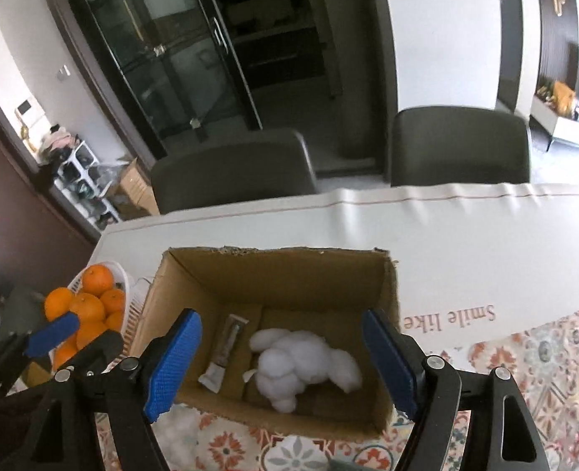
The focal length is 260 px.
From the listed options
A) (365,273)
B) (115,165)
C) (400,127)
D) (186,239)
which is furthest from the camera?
(115,165)

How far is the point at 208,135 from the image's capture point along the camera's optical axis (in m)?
1.397

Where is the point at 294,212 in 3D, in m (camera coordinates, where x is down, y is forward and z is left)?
(-0.042, 0.465, -0.010)

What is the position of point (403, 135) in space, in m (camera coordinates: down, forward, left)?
(-0.191, 0.431, -0.217)

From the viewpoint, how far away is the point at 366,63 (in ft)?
3.553

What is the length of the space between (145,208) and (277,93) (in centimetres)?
197.8

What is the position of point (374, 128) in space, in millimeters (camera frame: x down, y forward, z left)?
(-647, 1410, -518)

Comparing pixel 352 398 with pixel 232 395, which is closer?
pixel 352 398

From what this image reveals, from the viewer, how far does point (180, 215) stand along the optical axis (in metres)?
0.540

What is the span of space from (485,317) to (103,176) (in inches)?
72.80

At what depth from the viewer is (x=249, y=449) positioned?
9.36 inches

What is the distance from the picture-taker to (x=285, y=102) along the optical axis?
239.1cm

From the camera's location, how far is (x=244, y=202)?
0.512 metres

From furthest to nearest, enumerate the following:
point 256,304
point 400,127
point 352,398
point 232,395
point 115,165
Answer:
1. point 115,165
2. point 400,127
3. point 256,304
4. point 232,395
5. point 352,398

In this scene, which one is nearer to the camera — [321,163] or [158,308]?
[158,308]

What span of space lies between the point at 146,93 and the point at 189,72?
1.003 feet

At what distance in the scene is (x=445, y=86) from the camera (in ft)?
3.000

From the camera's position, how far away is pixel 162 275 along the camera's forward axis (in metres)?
0.250

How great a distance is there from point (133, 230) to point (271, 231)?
0.371 m

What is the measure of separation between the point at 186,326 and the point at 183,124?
1.539m

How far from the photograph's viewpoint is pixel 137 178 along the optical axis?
4.751 ft

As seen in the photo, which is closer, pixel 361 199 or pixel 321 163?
pixel 361 199

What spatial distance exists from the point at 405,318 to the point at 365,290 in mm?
103
